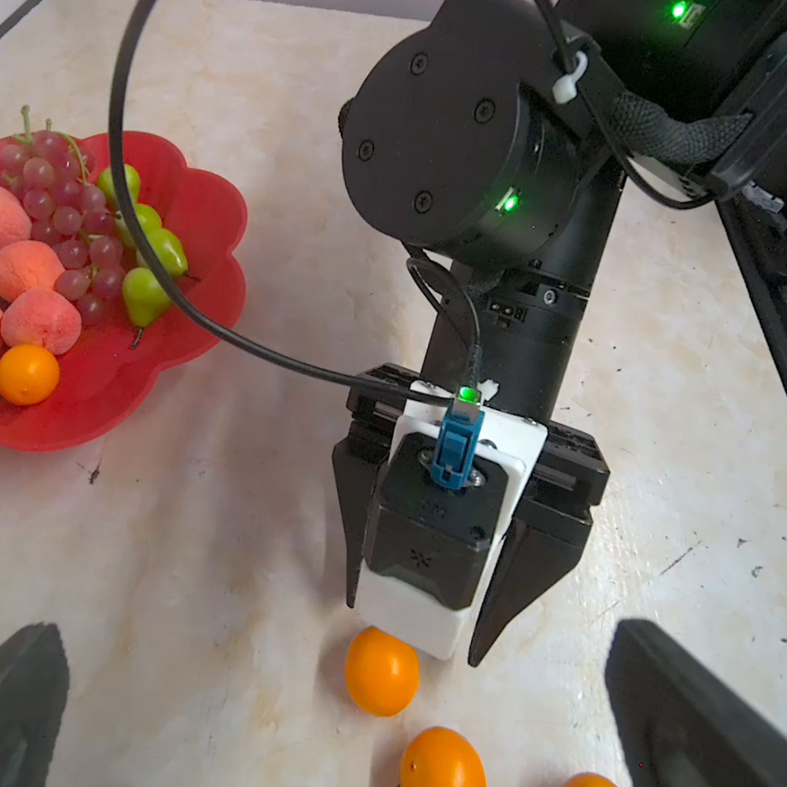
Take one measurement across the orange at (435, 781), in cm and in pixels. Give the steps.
Physical span ≈ 3.3 cm
Edge pixels: (400, 781), (485, 781)
Span in the image = 485 − 400 = 85 px
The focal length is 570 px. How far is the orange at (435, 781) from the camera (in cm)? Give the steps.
Distance from the camera = focal length × physical span / span in the image = 570 × 3.3 / 85 = 22.1 cm
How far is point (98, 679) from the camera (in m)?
0.261
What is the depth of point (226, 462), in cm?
32.7
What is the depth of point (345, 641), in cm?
27.4
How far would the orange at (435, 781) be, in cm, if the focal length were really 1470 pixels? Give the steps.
Distance from the camera = focal length × physical span / span in the image = 1470 × 3.3 / 85 = 57.1 cm
